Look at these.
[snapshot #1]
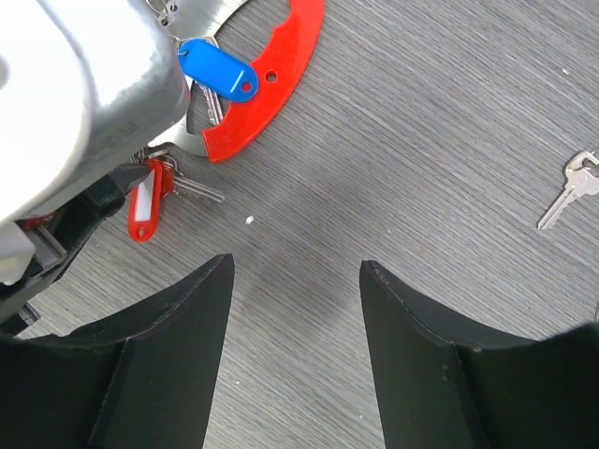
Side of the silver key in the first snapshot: right.
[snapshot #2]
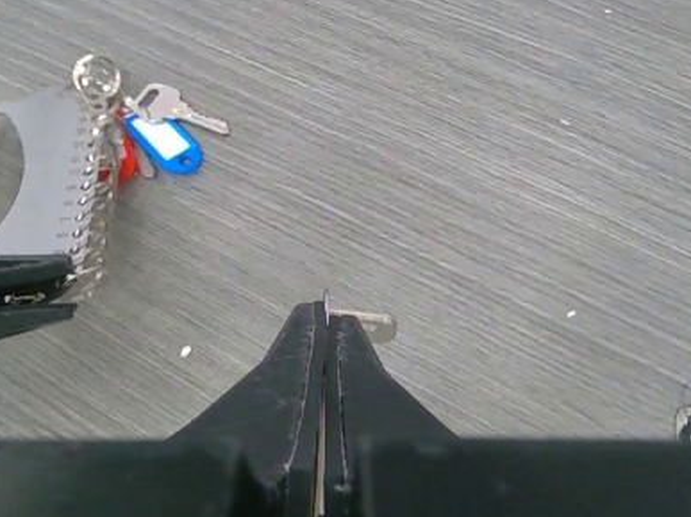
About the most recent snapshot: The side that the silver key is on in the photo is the left.
